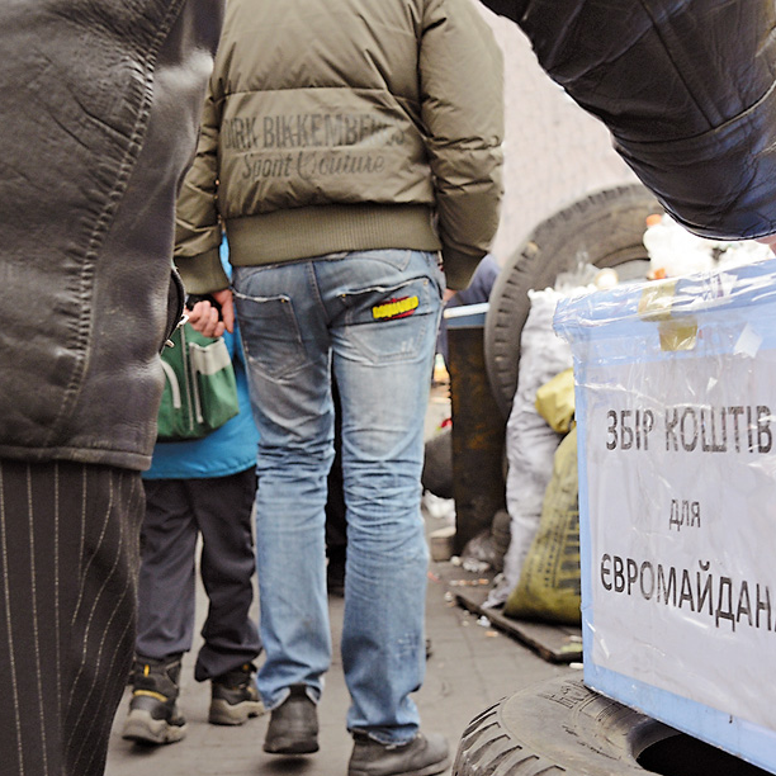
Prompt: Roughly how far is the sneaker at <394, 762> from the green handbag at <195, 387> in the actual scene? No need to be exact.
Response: Around 0.9 metres.

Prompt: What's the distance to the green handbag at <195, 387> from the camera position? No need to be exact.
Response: I'd say 3.5 metres.

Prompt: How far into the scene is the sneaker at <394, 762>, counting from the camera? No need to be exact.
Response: Around 3.1 metres.

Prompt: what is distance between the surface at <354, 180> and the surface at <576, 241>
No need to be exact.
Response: roughly 1.6 metres

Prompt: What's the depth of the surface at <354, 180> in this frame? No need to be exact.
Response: The surface at <354, 180> sits about 3.1 metres away.

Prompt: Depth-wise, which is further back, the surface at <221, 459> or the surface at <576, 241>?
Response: The surface at <576, 241> sits farther back.

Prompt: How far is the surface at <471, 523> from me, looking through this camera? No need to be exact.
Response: It's roughly 5.0 metres from the lens.

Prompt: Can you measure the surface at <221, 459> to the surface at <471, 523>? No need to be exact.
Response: That's roughly 1.5 metres.

